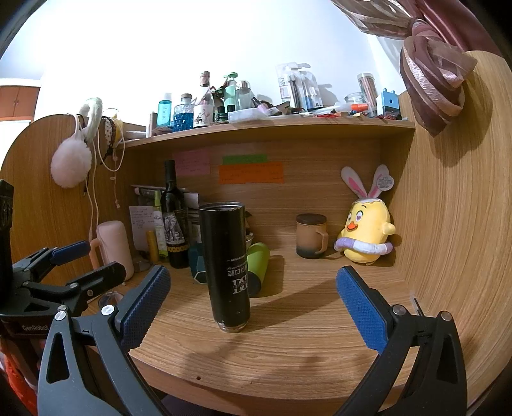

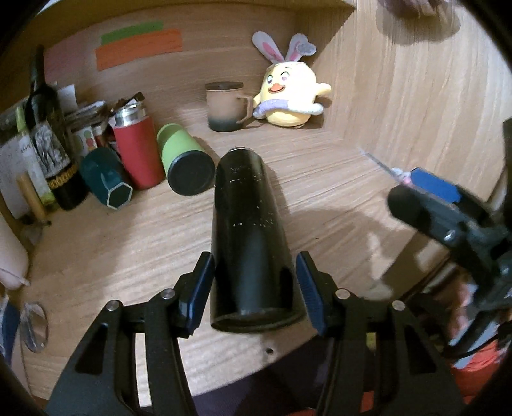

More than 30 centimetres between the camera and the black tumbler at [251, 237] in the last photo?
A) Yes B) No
B) No

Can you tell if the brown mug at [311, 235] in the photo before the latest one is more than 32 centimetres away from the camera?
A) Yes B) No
A) Yes

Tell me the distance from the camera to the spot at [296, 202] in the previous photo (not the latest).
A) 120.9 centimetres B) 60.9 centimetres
B) 60.9 centimetres

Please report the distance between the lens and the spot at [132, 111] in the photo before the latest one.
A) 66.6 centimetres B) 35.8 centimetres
A) 66.6 centimetres

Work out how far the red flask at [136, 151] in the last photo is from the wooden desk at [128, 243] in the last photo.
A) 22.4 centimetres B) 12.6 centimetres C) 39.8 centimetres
B) 12.6 centimetres

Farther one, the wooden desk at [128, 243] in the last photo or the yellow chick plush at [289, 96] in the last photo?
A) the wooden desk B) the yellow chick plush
B) the yellow chick plush

